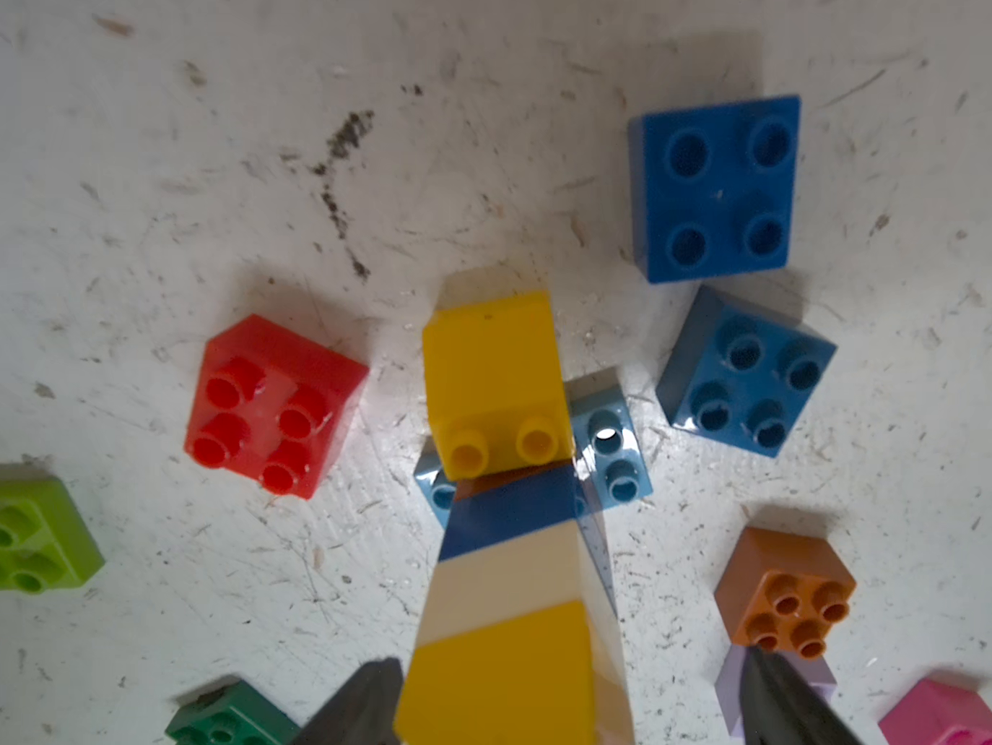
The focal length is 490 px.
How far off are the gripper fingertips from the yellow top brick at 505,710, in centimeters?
~2.8 cm
